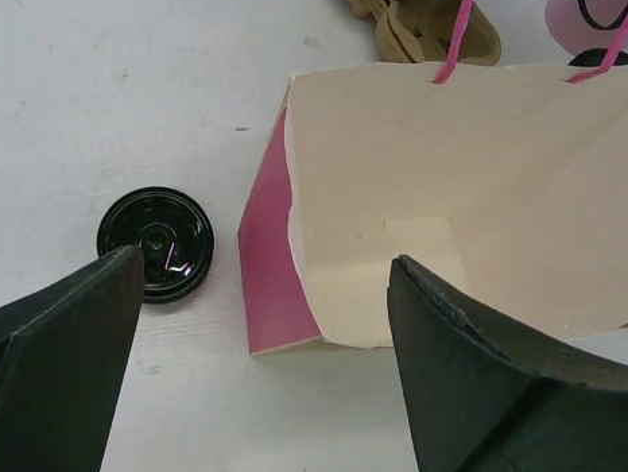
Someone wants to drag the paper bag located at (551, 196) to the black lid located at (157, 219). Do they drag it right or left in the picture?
left

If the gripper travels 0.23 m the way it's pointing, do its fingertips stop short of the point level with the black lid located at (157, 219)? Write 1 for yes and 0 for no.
0

